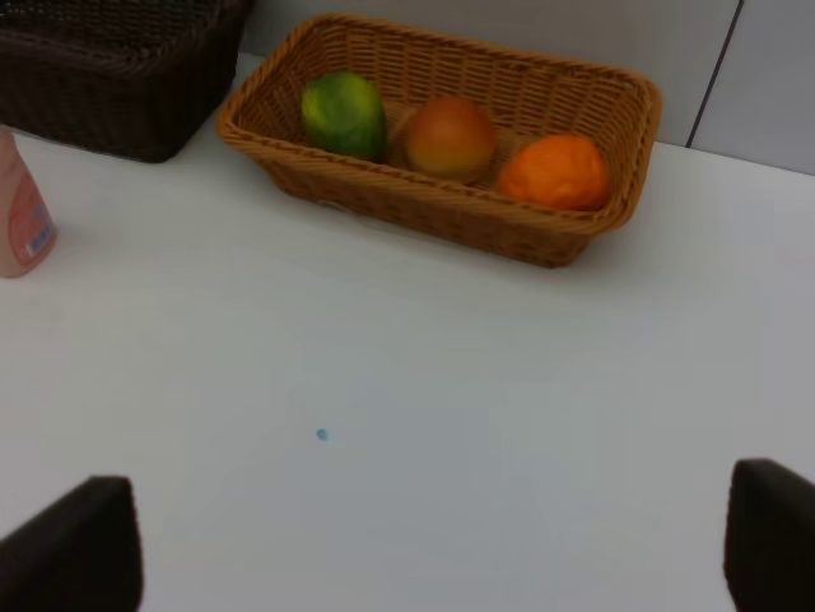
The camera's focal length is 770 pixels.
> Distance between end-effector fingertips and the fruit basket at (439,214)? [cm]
41.1 cm
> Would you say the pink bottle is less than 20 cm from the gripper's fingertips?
No
